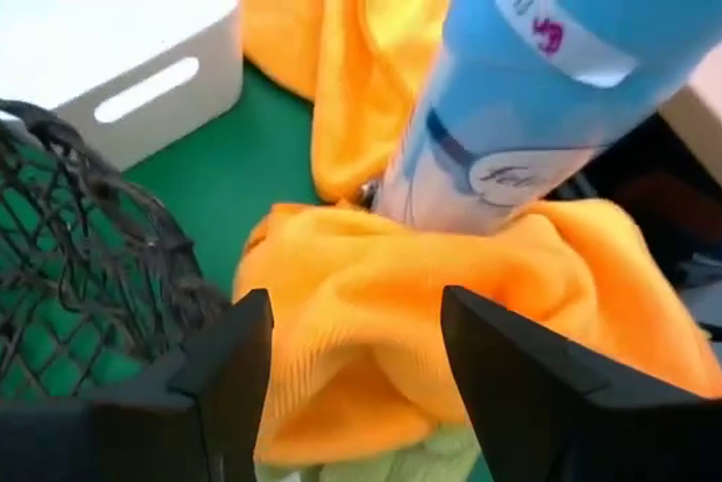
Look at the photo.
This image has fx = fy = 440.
<question>Pushing the blue-capped bottle at (x=556, y=68) leftward: does that bring it nearer the image centre?</question>
<answer>Yes</answer>
<question>Which side of the image has the blue-capped bottle at (x=556, y=68) in it, left or right?</question>
<answer>Right</answer>
